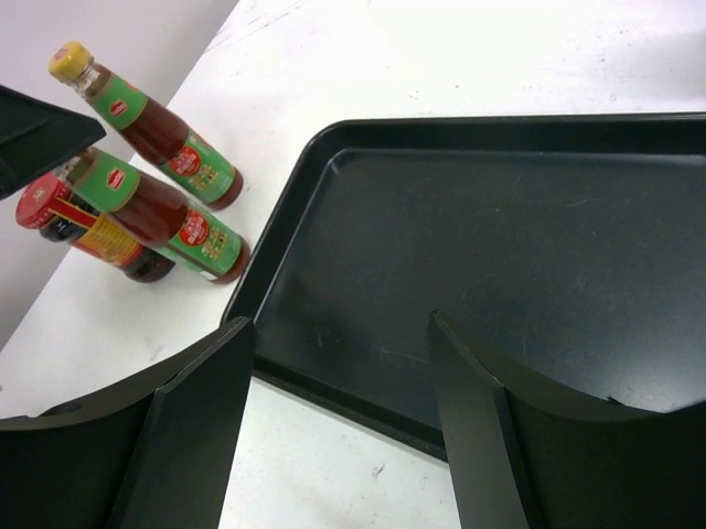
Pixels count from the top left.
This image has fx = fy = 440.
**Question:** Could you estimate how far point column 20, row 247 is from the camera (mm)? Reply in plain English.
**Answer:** The camera sees point column 20, row 247 at a depth of 597 millimetres.

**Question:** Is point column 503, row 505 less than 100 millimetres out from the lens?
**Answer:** yes

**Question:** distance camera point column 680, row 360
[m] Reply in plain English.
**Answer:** The z-distance from the camera to point column 680, row 360 is 0.226 metres.

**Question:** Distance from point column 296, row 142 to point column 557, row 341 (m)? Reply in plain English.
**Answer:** The distance separating point column 557, row 341 and point column 296, row 142 is roughly 0.327 metres.

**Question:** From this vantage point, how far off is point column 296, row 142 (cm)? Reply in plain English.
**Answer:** Point column 296, row 142 lies at roughly 46.2 centimetres from the camera.

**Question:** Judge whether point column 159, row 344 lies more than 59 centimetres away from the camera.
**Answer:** no

